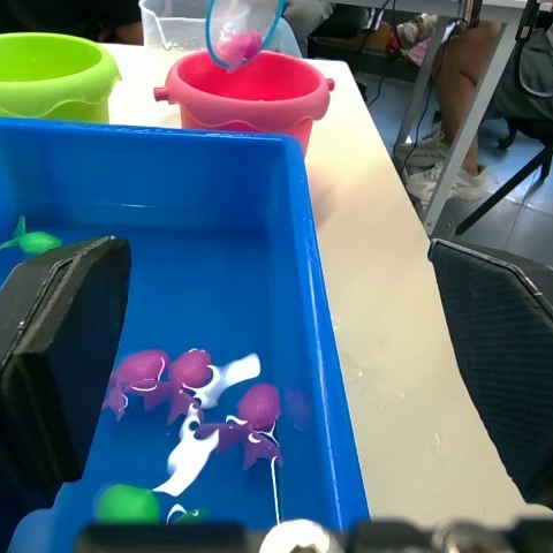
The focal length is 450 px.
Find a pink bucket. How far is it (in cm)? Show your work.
Pixel: (219, 104)
Endpoints: (168, 77), (325, 110)
Span in pixels = sqrt((325 - 168)**2 + (110 - 77)**2) = 160 px
Physical span ~ 10.7 cm
Depth = focal length * physical span / span in pixels = 450 * 10.7 / 160 = 30.1 cm
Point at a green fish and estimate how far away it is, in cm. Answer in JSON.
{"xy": [32, 242], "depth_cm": 26.7}
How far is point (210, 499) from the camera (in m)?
0.17
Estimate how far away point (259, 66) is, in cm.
35.3
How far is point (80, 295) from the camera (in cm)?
6.7
